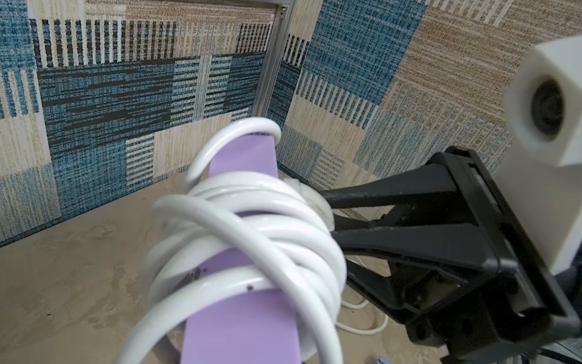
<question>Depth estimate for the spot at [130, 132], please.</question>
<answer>22.2in.</answer>
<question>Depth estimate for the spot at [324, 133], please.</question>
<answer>32.4in.</answer>
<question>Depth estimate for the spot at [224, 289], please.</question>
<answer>3.1in.</answer>
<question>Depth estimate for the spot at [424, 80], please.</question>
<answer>26.7in.</answer>
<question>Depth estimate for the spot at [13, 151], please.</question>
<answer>15.3in.</answer>
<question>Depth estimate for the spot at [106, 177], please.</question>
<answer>21.9in.</answer>
